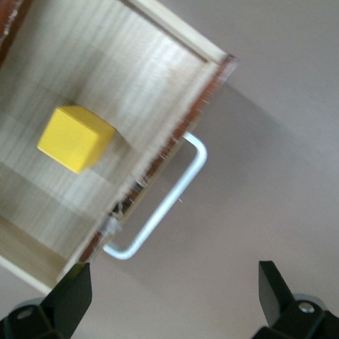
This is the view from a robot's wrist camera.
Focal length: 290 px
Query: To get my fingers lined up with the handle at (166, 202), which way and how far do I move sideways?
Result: The sideways correction needed to align the end effector with the handle at (166, 202) is 1.8 cm to the left.
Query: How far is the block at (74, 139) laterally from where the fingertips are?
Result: Taken left-right from the claw, the block at (74, 139) is located 10.4 cm to the left.
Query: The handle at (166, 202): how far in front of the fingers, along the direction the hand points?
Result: Projected onto the approach axis, the distance from the fingertips to the handle at (166, 202) comes to 15.6 cm.
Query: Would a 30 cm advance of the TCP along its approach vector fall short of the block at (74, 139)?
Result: No.
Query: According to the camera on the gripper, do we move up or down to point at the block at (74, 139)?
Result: To face the block at (74, 139) head-on, the arm should shift in its camera frame up.
